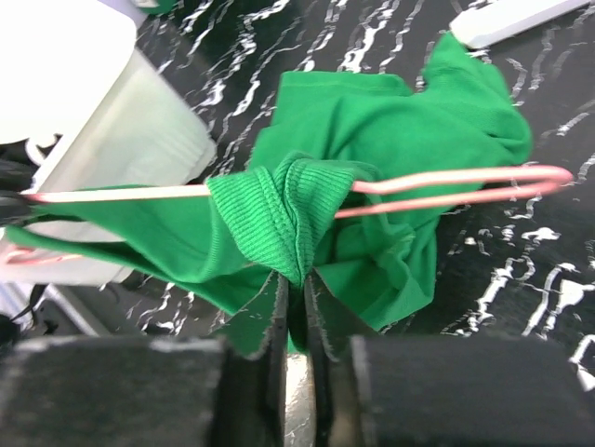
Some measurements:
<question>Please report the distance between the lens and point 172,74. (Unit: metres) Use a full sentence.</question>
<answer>The range from the camera to point 172,74 is 0.526 metres.</answer>
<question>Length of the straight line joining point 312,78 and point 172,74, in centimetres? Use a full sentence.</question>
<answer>The distance separating point 312,78 and point 172,74 is roughly 23.7 centimetres.</answer>
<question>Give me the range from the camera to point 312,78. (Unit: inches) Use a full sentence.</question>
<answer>From the viewpoint of this photo, point 312,78 is 16.2 inches away.</answer>
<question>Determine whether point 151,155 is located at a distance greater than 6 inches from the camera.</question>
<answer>Yes</answer>
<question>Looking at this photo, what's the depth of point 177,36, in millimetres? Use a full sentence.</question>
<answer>Point 177,36 sits 549 millimetres from the camera.</answer>
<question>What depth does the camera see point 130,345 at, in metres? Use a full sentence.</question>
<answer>From where the picture was taken, point 130,345 is about 0.034 metres away.</answer>
